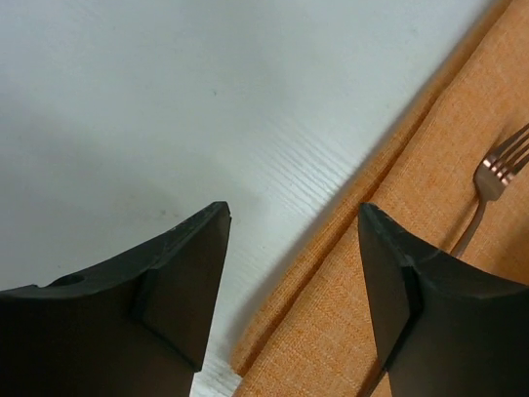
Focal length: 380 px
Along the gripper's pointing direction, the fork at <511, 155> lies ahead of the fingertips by 0.087 m.
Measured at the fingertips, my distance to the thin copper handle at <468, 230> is 0.144 m.
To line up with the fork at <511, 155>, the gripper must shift right.
